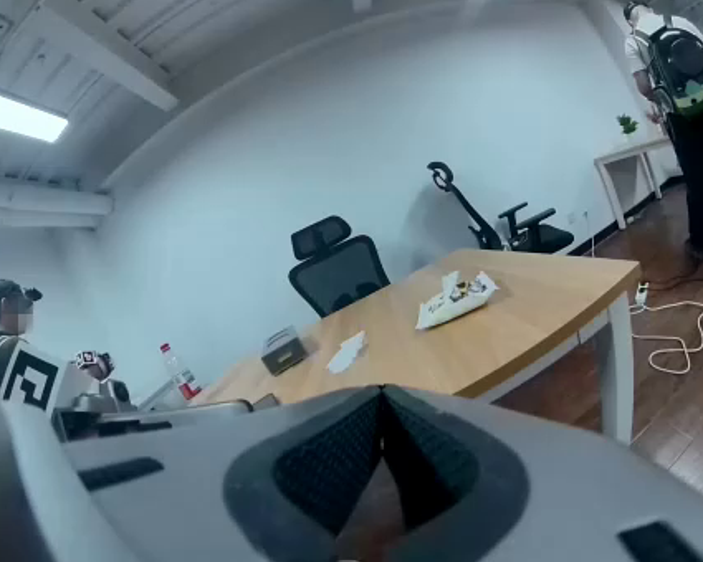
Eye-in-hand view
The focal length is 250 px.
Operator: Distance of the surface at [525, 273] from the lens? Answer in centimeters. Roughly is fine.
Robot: ~46 centimeters
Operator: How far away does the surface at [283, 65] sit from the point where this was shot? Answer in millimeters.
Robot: ~1635 millimeters
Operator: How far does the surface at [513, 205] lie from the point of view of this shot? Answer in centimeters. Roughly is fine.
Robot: ~171 centimeters
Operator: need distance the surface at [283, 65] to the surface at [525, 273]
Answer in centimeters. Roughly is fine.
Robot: ~231 centimeters
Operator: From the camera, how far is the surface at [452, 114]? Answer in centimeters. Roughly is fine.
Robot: ~164 centimeters
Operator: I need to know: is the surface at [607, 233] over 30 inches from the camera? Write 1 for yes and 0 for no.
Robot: 1
